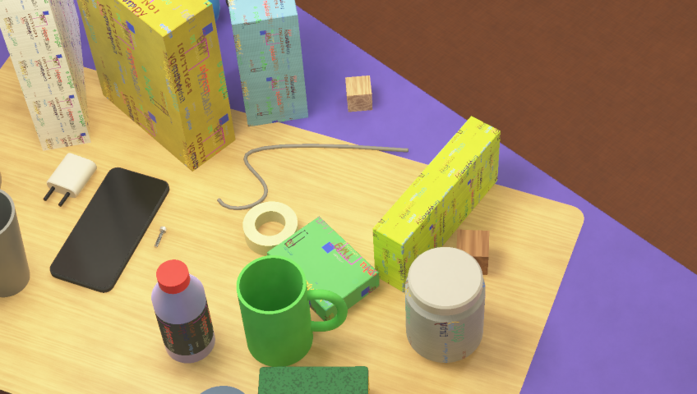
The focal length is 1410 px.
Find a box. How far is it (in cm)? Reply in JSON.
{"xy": [163, 71], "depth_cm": 141.6}
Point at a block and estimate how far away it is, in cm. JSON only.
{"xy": [358, 93], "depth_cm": 155.3}
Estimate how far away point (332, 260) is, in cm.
142.1
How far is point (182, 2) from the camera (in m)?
1.388
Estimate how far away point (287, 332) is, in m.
1.332
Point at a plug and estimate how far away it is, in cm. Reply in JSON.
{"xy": [71, 176], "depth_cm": 151.4}
